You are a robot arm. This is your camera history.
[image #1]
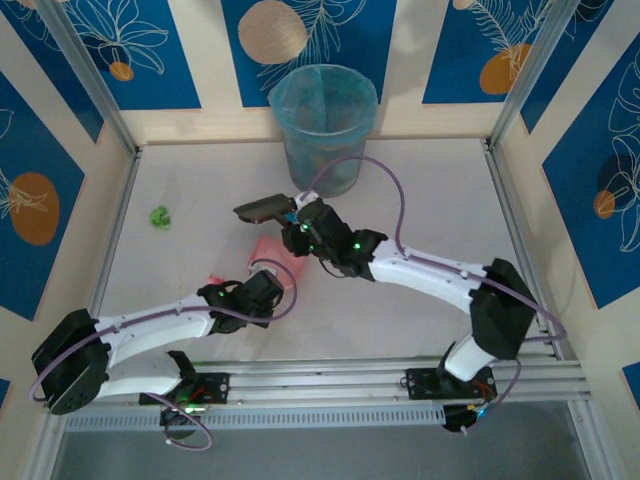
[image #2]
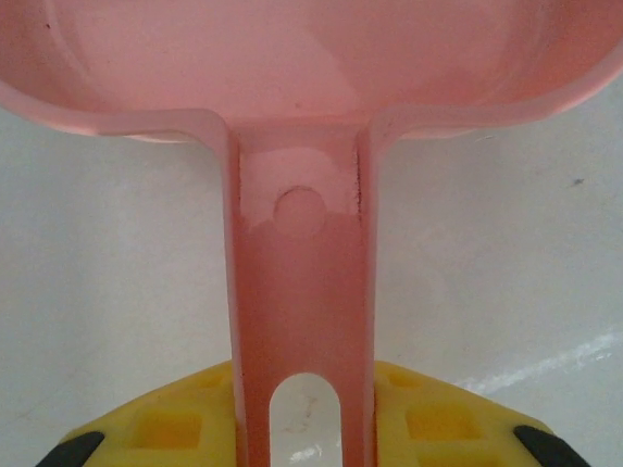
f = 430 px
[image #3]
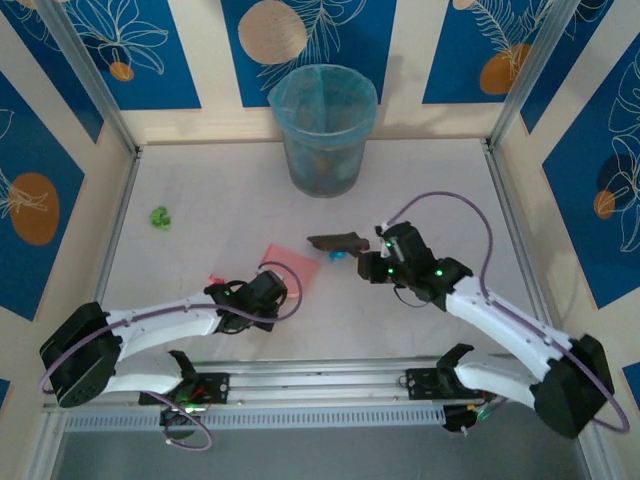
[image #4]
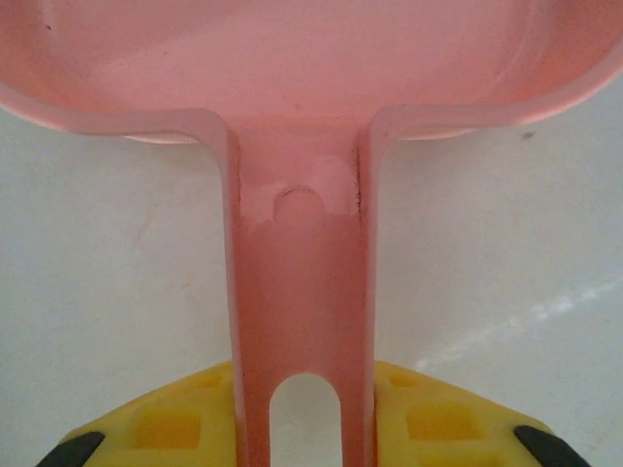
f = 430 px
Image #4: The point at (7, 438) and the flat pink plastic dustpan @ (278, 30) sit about 0.136 metres from each other.
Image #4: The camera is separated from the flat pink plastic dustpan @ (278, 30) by 0.108 metres.
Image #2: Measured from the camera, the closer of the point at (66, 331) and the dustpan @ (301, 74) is the dustpan @ (301, 74).
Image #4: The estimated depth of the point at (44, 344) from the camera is 0.118 metres.
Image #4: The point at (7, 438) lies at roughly 0.119 metres from the camera.
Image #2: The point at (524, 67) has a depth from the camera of 0.105 metres.
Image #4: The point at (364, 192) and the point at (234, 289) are 0.027 metres apart.
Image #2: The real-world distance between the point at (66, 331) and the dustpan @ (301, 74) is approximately 0.109 metres.
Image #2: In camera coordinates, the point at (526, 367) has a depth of 0.128 metres.
